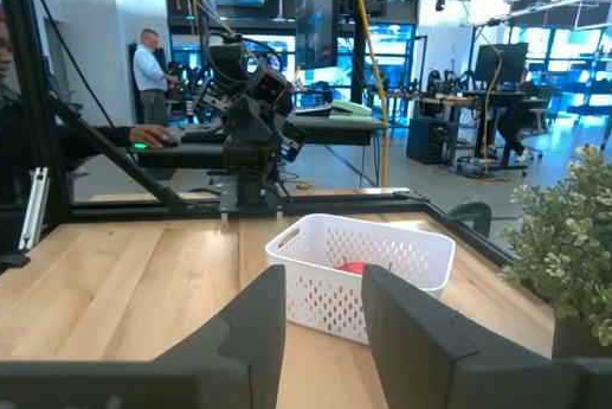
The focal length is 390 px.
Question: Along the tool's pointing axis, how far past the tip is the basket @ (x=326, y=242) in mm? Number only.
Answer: 394

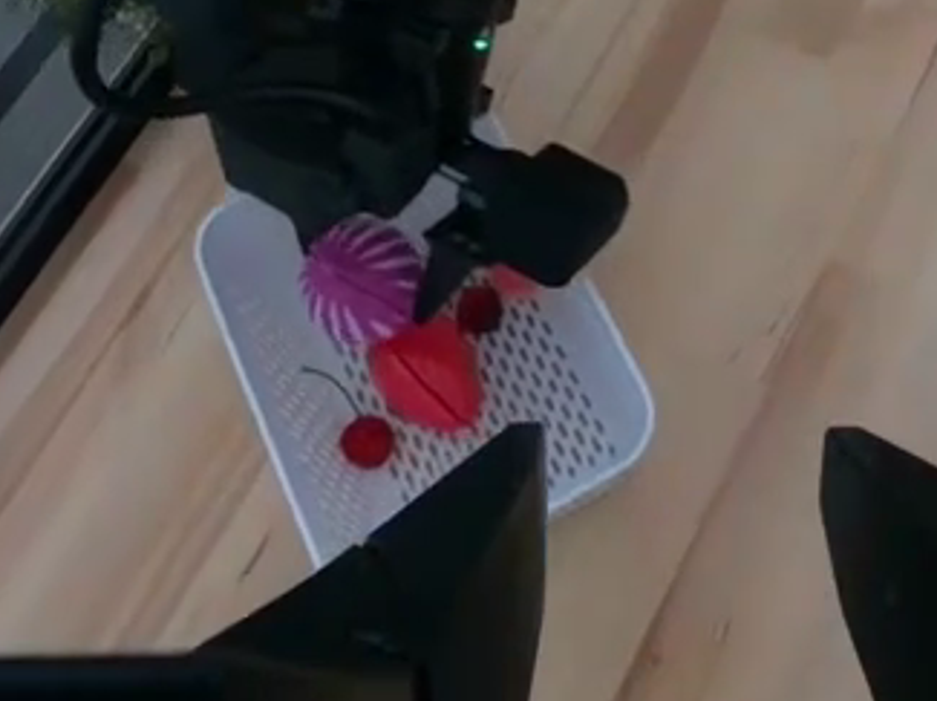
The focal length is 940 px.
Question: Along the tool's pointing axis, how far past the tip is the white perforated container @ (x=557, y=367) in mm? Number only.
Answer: 328

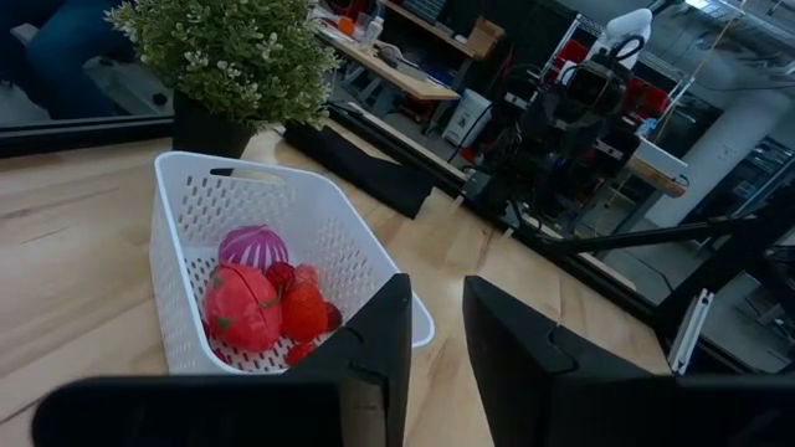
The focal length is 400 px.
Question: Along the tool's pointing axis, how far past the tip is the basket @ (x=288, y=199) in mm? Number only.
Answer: 249

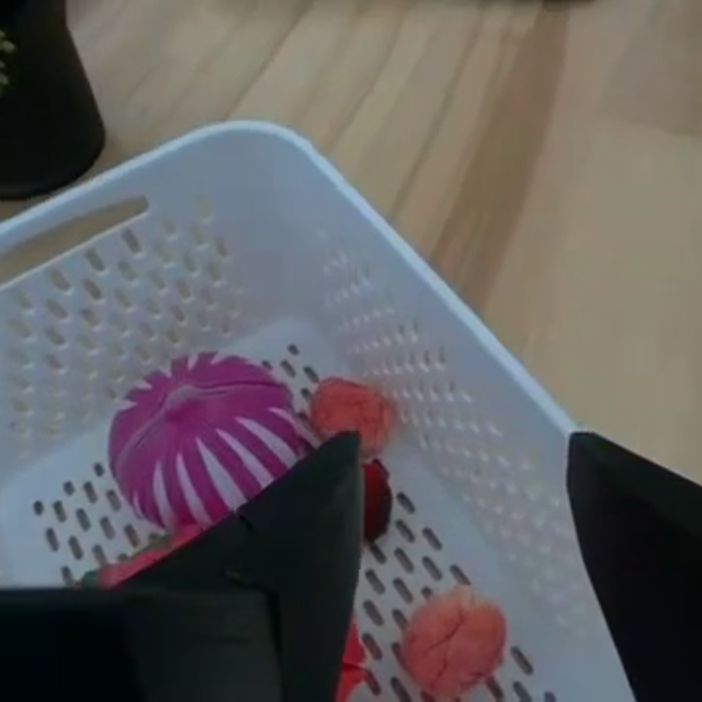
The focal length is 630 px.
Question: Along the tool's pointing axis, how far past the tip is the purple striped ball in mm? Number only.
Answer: 55

